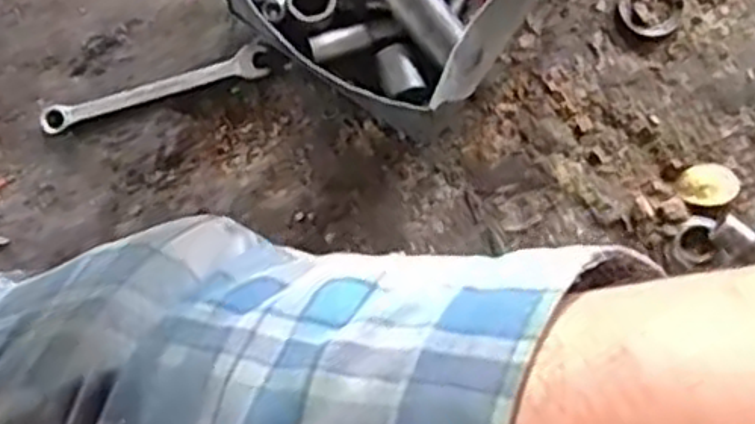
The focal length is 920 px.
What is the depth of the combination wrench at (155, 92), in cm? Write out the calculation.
Edge pixels: (39, 122), (270, 56)
Physical size parallel to the image plane: about 19.0 cm
Size in the image = sqrt((270 - 39)^2 + (122 - 56)^2) = 240 px
Depth = focal length * physical size / size in the image = 920 * 19.0 / 240 = 72.8 cm
